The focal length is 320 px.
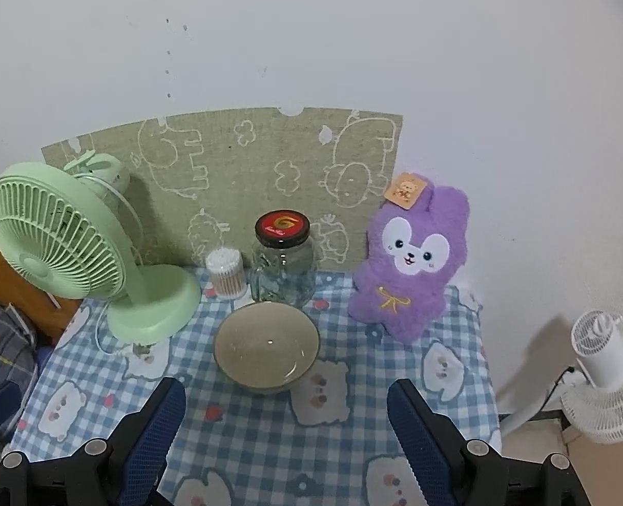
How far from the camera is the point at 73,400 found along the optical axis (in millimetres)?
334

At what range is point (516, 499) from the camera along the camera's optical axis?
0.053 metres

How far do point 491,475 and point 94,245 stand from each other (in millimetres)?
349

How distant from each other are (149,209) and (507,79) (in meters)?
0.582

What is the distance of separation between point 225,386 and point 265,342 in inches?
3.25

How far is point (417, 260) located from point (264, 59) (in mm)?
316

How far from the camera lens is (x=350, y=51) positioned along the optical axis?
32.4 centimetres

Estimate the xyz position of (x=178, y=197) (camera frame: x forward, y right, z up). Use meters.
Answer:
(0.474, -0.211, 0.094)

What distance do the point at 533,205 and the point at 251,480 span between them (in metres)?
0.563

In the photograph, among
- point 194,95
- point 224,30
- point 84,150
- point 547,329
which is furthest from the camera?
point 547,329

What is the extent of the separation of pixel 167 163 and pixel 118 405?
0.367 meters

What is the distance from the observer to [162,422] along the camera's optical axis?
84mm

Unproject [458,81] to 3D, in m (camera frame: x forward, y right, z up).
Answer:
(0.327, 0.188, 0.223)

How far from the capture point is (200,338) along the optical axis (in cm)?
44.1

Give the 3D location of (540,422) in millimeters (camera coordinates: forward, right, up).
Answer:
(947, 1016, -667)

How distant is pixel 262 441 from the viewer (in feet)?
1.067

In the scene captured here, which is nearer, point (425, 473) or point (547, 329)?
point (425, 473)

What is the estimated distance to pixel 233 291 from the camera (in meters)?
0.494

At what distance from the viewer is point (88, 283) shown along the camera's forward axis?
29.1cm

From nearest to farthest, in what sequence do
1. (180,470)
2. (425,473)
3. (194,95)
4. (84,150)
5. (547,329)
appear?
(425,473) < (180,470) < (194,95) < (84,150) < (547,329)

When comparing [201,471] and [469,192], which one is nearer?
[201,471]

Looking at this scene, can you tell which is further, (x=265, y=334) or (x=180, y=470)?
(x=265, y=334)

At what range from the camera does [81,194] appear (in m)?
0.239
